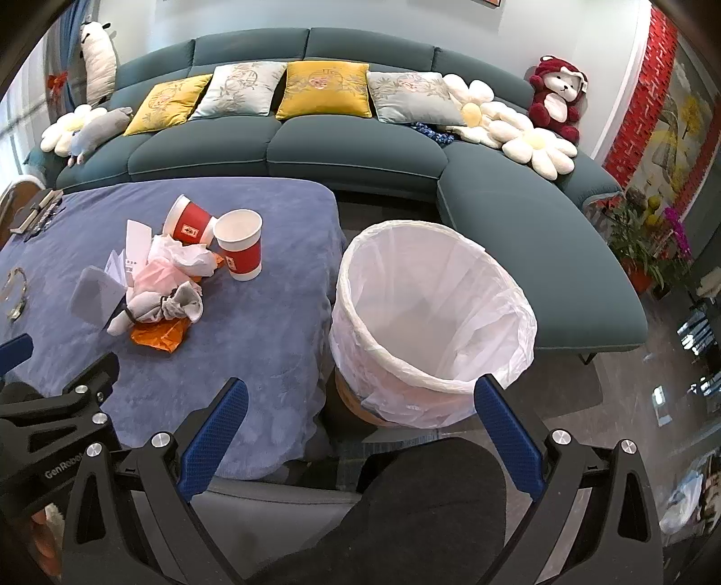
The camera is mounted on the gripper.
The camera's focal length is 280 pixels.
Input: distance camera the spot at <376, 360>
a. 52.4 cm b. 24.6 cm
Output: b
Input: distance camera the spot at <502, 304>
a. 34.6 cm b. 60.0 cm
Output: a
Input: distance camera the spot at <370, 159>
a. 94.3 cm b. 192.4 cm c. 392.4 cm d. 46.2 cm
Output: a
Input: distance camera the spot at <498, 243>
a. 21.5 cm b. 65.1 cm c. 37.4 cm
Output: b
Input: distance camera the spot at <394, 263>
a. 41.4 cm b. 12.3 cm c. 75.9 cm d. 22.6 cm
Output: a
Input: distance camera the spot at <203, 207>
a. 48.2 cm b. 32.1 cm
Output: a
